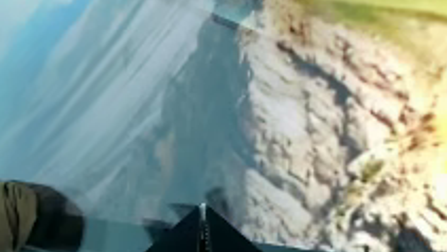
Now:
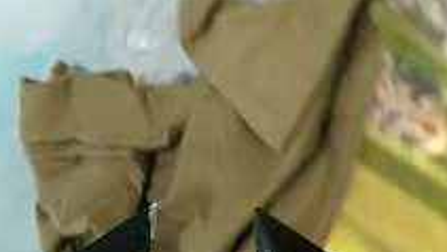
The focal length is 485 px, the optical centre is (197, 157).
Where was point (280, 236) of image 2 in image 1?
on the gripper
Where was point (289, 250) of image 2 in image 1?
on the gripper
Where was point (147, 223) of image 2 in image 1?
on the gripper
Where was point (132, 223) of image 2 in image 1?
on the gripper
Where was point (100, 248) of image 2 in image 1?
on the gripper
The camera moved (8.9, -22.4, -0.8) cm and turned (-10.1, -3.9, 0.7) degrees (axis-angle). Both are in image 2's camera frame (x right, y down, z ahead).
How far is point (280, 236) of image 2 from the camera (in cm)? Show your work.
Same point in image 1: it moves with the camera, so can't triangulate
Estimated depth ≈ 16.7 cm
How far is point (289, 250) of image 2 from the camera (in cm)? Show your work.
Same point in image 1: it moves with the camera, so can't triangulate
Estimated depth ≈ 15.5 cm
